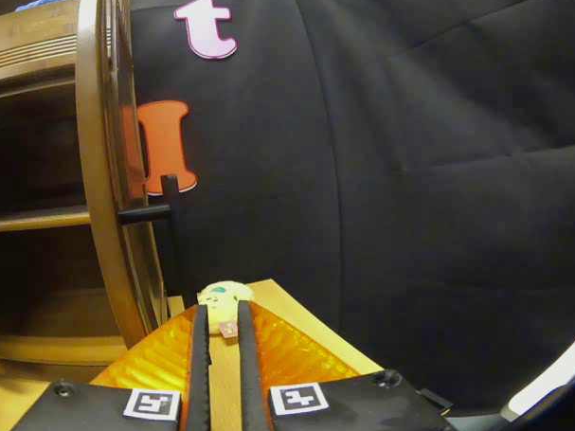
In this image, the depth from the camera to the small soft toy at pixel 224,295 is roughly 0.751 metres.
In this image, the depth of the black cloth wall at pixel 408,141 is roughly 0.797 metres.
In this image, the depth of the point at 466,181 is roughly 0.666 metres.
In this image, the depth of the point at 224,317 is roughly 0.669 metres.
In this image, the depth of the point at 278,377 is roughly 0.086 metres.
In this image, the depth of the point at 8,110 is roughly 0.330 metres.
